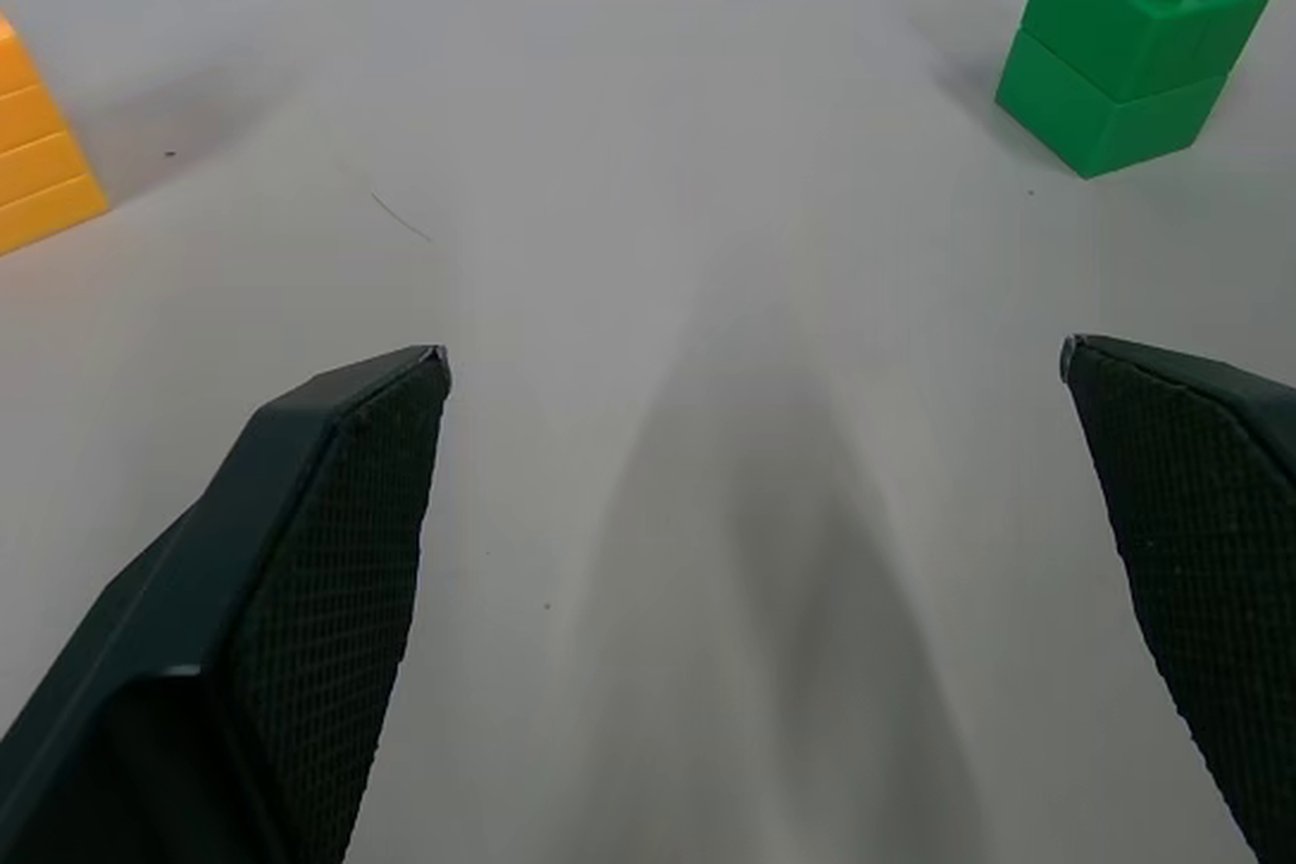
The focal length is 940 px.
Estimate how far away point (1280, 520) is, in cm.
6.7
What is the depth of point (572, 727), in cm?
11.5
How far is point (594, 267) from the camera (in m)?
0.17
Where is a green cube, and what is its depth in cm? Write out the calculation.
Pixel: (1101, 134)
Opposite edges: (1000, 90), (1194, 136)
Apparent span = √((1194 − 1000)² + (136 − 90)²) = 199 px
True span ≈ 4.2 cm
Distance from the camera = focal length × true span / apparent span = 940 × 4.2 / 199 = 19.8 cm
